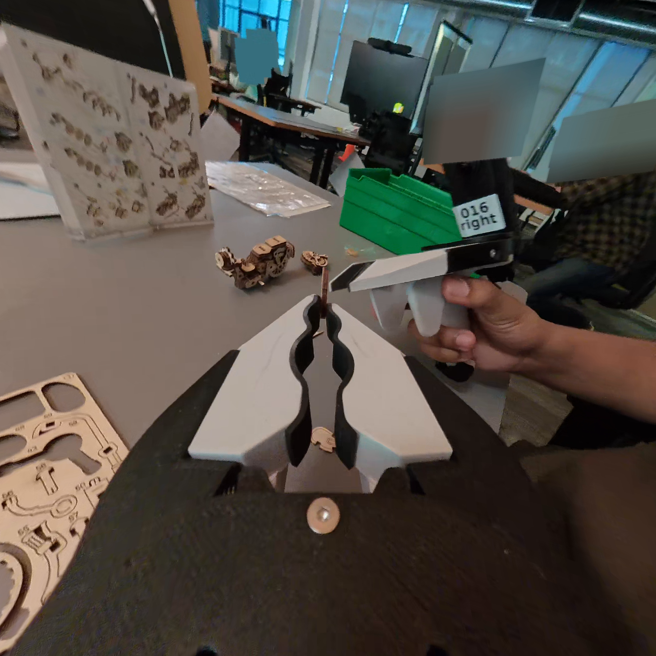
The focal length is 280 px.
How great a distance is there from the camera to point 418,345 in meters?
0.32

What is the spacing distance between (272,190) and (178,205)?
29.8cm

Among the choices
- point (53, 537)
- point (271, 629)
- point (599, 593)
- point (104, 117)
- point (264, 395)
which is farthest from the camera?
point (104, 117)

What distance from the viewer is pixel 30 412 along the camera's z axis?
0.17m

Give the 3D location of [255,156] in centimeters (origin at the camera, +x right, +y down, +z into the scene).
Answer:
(-92.9, -220.4, 354.0)

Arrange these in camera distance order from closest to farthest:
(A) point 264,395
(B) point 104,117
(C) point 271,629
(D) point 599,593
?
(C) point 271,629
(A) point 264,395
(D) point 599,593
(B) point 104,117

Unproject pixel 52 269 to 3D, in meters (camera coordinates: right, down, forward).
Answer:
(-0.260, -0.056, 0.260)

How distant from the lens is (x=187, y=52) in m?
0.35

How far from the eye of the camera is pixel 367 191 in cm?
49.8

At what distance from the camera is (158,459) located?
0.207ft

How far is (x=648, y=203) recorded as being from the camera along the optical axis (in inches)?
54.06

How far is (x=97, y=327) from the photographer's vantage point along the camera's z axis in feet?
0.73

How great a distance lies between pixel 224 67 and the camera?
366.4cm

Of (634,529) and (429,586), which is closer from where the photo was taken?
(429,586)

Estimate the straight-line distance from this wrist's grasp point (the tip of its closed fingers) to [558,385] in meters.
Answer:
0.28

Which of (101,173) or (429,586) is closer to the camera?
(429,586)

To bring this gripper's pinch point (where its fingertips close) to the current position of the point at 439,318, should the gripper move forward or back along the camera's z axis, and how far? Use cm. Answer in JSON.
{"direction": "forward", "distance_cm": 4.4}

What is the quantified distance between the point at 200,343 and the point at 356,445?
207 mm

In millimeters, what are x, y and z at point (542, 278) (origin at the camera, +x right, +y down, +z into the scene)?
(1264, -294, 1625)

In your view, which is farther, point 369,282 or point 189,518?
point 369,282

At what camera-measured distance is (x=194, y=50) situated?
35.9 centimetres

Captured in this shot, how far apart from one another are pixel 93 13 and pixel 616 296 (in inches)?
95.56

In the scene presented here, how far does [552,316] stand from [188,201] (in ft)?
6.46

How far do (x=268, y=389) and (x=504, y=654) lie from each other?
0.215 feet

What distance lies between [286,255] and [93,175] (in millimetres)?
210

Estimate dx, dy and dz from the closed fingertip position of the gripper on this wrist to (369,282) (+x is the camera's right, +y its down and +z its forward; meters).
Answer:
(0.025, -0.013, 0.012)

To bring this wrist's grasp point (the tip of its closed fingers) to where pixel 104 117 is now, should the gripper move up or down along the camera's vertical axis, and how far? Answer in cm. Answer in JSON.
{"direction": "up", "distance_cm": 20.1}
